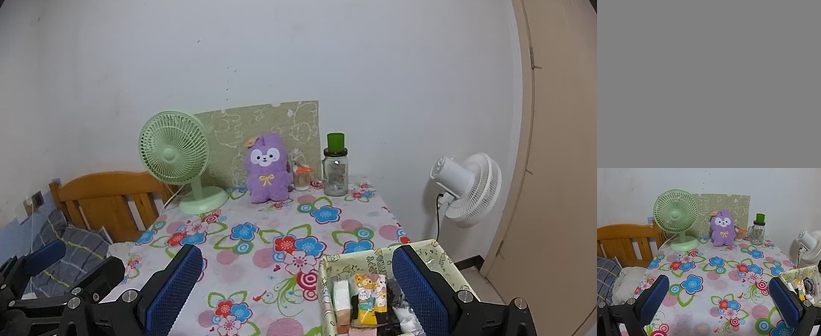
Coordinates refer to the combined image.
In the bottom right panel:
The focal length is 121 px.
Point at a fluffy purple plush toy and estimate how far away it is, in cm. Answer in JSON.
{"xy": [723, 228], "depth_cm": 67.6}
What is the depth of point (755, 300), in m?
0.35
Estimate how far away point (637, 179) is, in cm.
58.2
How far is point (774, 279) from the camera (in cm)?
10.2
